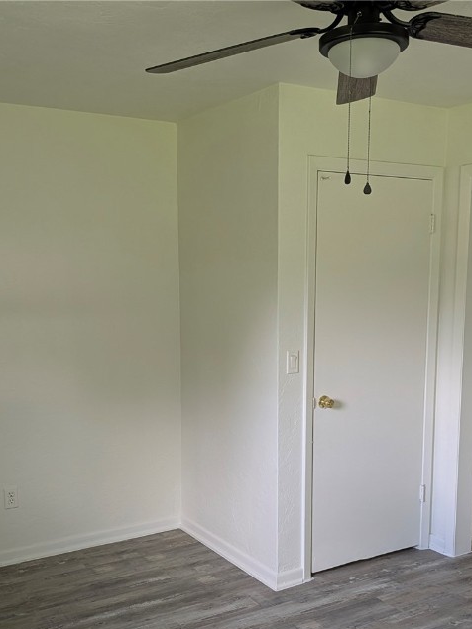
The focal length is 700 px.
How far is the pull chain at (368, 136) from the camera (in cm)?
204.0
